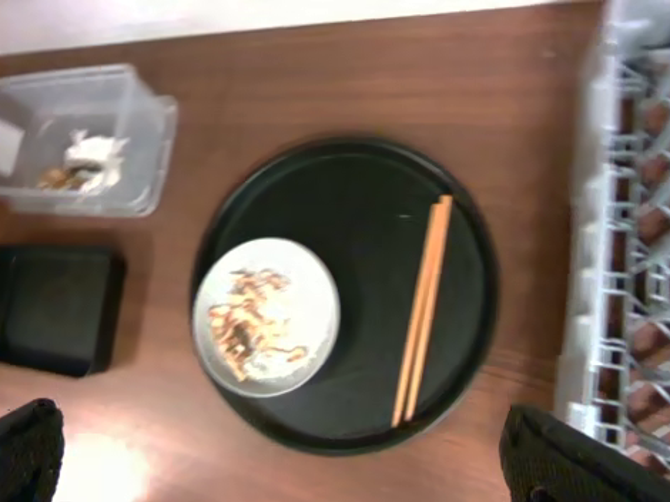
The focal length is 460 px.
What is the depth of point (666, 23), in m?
0.41
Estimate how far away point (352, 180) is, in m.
0.56
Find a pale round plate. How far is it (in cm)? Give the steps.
Location: (278, 255)
Edge pixels: (265, 238), (265, 395)
Apparent size = 395 - 238 = 157 px
Actual size ~ 18.6 cm
Distance = focal length * actual size / apparent size = 460 * 18.6 / 157 = 54.5 cm
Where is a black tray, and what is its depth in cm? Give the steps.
Location: (338, 197)
Edge pixels: (306, 144), (390, 443)
Apparent size = sqrt((390 - 306)**2 + (443 - 144)**2) = 311 px
Actual size ~ 35.6 cm
Distance = focal length * actual size / apparent size = 460 * 35.6 / 311 = 52.7 cm
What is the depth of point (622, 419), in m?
0.39
